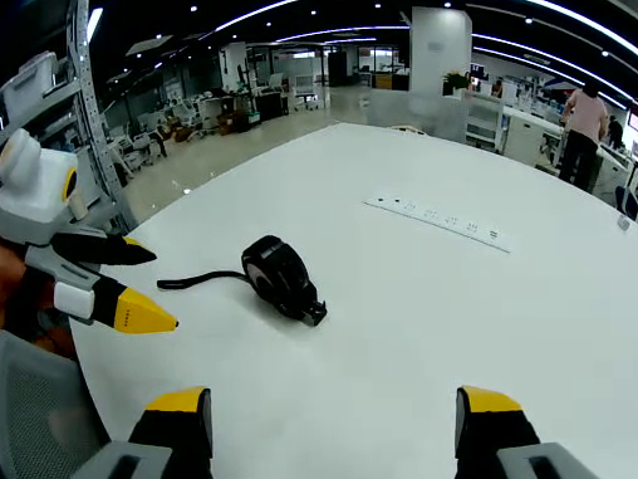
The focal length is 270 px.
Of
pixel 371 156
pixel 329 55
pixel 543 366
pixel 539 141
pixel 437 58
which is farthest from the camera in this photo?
pixel 329 55

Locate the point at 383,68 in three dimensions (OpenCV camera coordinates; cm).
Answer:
(145.5, -416.4, 532.1)

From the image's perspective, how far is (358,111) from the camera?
15.591 feet

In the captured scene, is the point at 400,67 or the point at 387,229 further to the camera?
the point at 400,67

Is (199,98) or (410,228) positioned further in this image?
(199,98)

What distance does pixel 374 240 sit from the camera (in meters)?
0.422

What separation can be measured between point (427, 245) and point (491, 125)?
282.0cm

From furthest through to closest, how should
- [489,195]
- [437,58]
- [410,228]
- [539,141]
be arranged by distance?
[437,58] → [539,141] → [489,195] → [410,228]

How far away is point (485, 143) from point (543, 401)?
2.992 m

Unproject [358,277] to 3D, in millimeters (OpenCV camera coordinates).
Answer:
(55, 52, 362)

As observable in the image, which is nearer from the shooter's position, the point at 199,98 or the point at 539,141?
the point at 539,141

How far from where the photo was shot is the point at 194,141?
14.477 feet

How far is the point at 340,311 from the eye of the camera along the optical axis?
31.7 cm

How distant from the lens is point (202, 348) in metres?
0.286

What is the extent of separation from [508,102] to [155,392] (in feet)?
21.102

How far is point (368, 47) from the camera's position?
16.906ft

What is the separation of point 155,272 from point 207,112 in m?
5.253

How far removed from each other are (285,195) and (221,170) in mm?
2707

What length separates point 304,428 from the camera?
20.6 cm

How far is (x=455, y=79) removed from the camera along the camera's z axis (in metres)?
2.940

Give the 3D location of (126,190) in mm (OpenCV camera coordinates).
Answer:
(-2809, -785, 3093)

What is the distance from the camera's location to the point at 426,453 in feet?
0.555

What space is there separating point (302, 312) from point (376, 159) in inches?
21.66
